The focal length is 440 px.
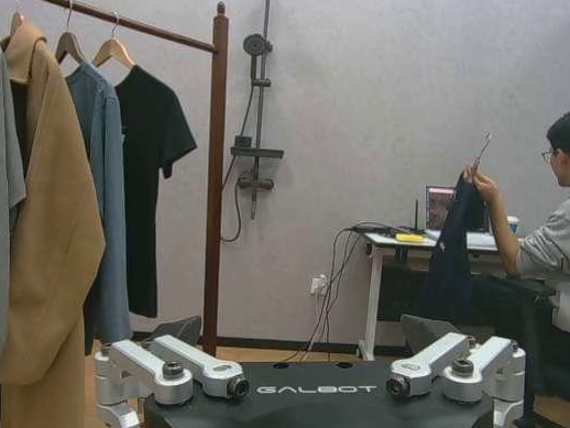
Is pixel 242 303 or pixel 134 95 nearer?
pixel 134 95

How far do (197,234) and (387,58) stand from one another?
1.378 m

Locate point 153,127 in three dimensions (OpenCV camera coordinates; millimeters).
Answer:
(-329, -217, 1086)

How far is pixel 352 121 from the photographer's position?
2324 millimetres

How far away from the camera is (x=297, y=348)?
2.422 meters

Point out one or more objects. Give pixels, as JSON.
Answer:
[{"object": "garment", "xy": [453, 253]}]

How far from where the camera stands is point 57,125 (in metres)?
0.824

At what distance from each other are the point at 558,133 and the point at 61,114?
1.468m

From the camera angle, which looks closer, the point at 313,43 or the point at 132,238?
the point at 132,238

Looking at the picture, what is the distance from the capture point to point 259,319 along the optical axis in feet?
7.899

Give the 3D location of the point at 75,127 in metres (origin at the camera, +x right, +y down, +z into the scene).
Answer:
(-0.411, -0.170, 0.847)

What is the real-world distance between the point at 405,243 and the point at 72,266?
1396 mm

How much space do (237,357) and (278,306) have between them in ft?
1.199

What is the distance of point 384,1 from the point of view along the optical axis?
2.272 metres

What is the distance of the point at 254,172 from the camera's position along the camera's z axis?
2274 mm

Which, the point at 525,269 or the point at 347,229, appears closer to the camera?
the point at 525,269

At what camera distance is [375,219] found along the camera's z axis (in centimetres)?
237.7

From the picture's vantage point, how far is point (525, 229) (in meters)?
2.395
